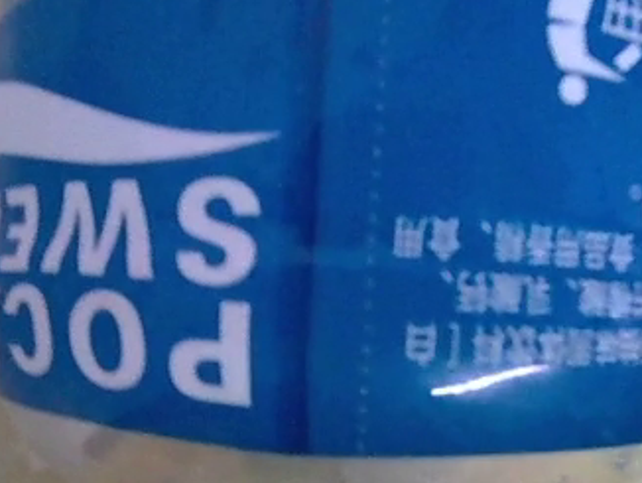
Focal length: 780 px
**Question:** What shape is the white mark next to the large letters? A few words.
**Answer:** A curved, tapering wave

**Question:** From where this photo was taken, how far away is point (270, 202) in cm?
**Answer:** Approximately 5.3 centimetres.

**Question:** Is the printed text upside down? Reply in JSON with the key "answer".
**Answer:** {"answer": "yes"}

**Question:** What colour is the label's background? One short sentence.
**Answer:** The label's background is blue.

